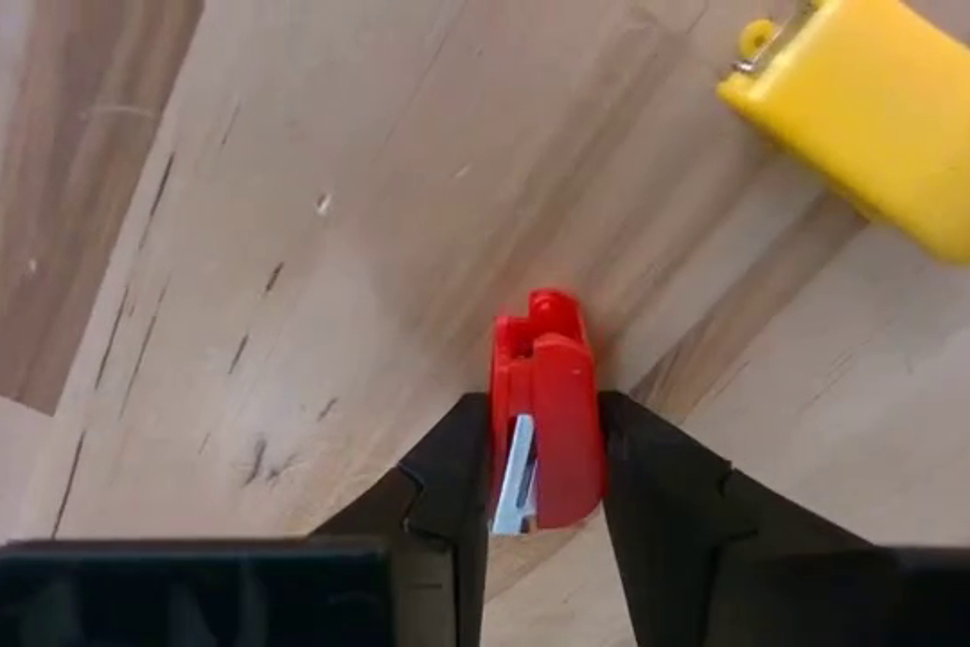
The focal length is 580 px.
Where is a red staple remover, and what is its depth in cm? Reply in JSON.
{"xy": [546, 421], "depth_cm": 8.8}
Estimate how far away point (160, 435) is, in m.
0.111
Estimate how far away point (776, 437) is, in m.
0.113
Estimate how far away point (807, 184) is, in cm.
8.8
